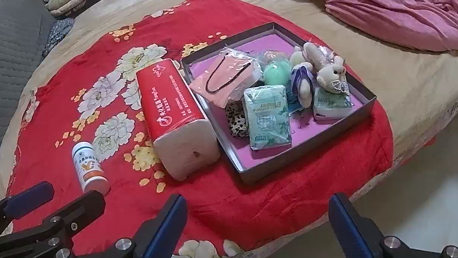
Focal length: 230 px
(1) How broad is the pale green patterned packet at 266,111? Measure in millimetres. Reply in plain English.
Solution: The pale green patterned packet at 266,111 measures 52mm across.
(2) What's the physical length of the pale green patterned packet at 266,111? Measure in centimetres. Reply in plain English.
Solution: In real life, the pale green patterned packet at 266,111 is about 7.9cm long.
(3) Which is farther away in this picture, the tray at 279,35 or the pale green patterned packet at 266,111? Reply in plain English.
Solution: Measured from the camera, the farther of the tray at 279,35 and the pale green patterned packet at 266,111 is the tray.
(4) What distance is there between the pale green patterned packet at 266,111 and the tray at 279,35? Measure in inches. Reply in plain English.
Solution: The distance separating the pale green patterned packet at 266,111 and the tray at 279,35 is roughly 11.0in.
